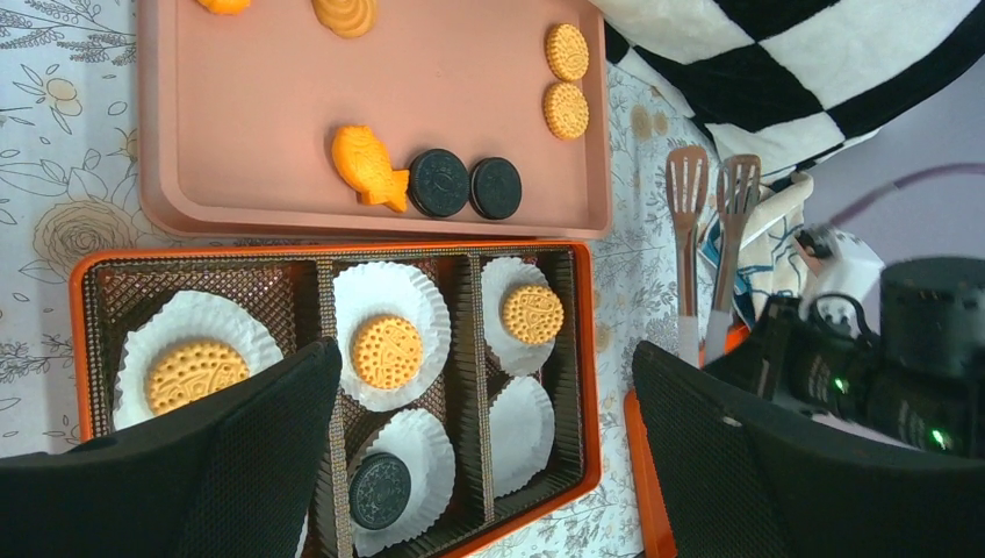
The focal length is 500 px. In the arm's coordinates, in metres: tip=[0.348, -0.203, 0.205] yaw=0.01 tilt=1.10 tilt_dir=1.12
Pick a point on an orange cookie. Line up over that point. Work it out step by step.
Orange cookie: at (203, 366)
Spot straight below the gripper: (279, 328)
Gap right in the picture ≈ -0.039 m
Gap up in the picture ≈ -0.020 m
Picture right, in the arm's axes = (cos(yaw), sin(yaw)) = (cos(0.01), sin(0.01)) = (1.000, 0.010)
Picture up, in the arm's axes = (-sin(yaw), cos(yaw)) = (-0.010, 1.000)
Move = gap right · picture right + gap up · picture up = -0.039 · (1.000, 0.010) + (-0.020) · (-0.010, 1.000) = (-0.039, -0.020) m
New position = tip + move = (0.348, -0.203) + (-0.039, -0.020) = (0.309, -0.223) m
Length of the move = √((-0.039)² + (-0.020)²) = 0.044 m
Lined up already (within 0.02 m)? 0.044 ≥ 0.02, so no
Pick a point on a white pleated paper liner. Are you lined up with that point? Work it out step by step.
White pleated paper liner: at (381, 287)
Spot straight below the gripper: (279, 328)
Gap right in the picture ≈ 0.061 m
Gap up in the picture ≈ 0.025 m
Picture right, in the arm's axes = (cos(yaw), sin(yaw)) = (cos(0.01), sin(0.01)) = (1.000, 0.010)
Picture up, in the arm's axes = (-sin(yaw), cos(yaw)) = (-0.010, 1.000)
Move = gap right · picture right + gap up · picture up = 0.061 · (1.000, 0.010) + 0.025 · (-0.010, 1.000) = (0.061, 0.026) m
New position = tip + move = (0.348, -0.203) + (0.061, 0.026) = (0.409, -0.177) m
Length of the move = √(0.061² + 0.026²) = 0.066 m
Lined up (within 0.02 m)? 0.066 ≥ 0.02, so no
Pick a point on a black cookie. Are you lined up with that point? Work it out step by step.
Black cookie: at (439, 173)
Spot straight below the gripper: (279, 328)
Gap right in the picture ≈ 0.095 m
Gap up in the picture ≈ 0.103 m
Picture right, in the arm's axes = (cos(yaw), sin(yaw)) = (cos(0.01), sin(0.01)) = (1.000, 0.010)
Picture up, in the arm's axes = (-sin(yaw), cos(yaw)) = (-0.010, 1.000)
Move = gap right · picture right + gap up · picture up = 0.095 · (1.000, 0.010) + 0.103 · (-0.010, 1.000) = (0.094, 0.104) m
New position = tip + move = (0.348, -0.203) + (0.094, 0.104) = (0.442, -0.099) m
Length of the move = √(0.094² + 0.104²) = 0.140 m
Lined up (within 0.02 m)? 0.140 ≥ 0.02, so no
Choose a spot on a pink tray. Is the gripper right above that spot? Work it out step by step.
Pink tray: at (254, 81)
Spot straight below the gripper: (279, 328)
Gap right in the picture ≈ -0.021 m
Gap up in the picture ≈ 0.138 m
Picture right, in the arm's axes = (cos(yaw), sin(yaw)) = (cos(0.01), sin(0.01)) = (1.000, 0.010)
Picture up, in the arm's axes = (-sin(yaw), cos(yaw)) = (-0.010, 1.000)
Move = gap right · picture right + gap up · picture up = -0.021 · (1.000, 0.010) + 0.138 · (-0.010, 1.000) = (-0.022, 0.138) m
New position = tip + move = (0.348, -0.203) + (-0.022, 0.138) = (0.326, -0.065) m
Length of the move = √((-0.022)² + 0.138²) = 0.140 m
Lined up (within 0.02 m)? 0.140 ≥ 0.02, so no
